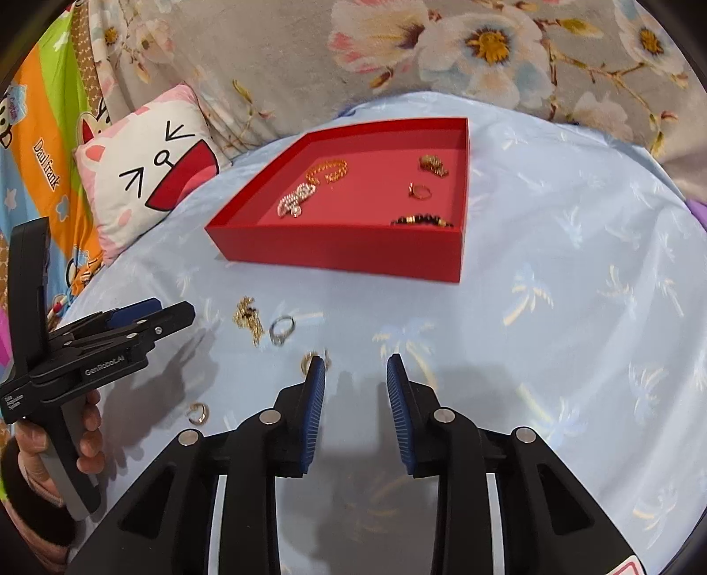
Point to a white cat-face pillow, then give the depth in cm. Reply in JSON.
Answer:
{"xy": [151, 172], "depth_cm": 40.6}

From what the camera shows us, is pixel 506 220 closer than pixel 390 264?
No

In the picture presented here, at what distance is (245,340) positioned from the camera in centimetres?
19.5

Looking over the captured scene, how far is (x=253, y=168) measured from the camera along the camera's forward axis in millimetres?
429

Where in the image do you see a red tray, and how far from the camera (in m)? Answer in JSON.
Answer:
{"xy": [345, 248], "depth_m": 0.197}

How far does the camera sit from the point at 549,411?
11.1 cm

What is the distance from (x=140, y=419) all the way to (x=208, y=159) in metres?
0.536

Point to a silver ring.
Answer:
(282, 330)

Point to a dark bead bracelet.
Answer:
(421,220)

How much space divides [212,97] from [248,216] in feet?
1.501

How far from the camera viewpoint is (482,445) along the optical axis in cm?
6.9

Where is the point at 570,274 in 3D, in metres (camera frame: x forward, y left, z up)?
(0.165, -0.169, 0.019)

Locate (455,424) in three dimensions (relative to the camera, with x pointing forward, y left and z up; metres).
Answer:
(0.073, -0.031, -0.039)

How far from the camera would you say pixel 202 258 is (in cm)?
29.8

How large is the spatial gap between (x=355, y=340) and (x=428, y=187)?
0.625 ft

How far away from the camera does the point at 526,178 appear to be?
0.816 ft

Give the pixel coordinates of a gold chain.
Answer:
(248, 319)

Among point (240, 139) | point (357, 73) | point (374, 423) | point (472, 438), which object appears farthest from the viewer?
point (240, 139)

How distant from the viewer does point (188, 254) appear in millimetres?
320

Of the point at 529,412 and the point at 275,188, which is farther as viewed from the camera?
the point at 275,188

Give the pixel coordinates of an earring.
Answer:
(306, 363)

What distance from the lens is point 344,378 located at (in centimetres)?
15.8

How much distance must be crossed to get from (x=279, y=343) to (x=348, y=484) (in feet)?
0.350
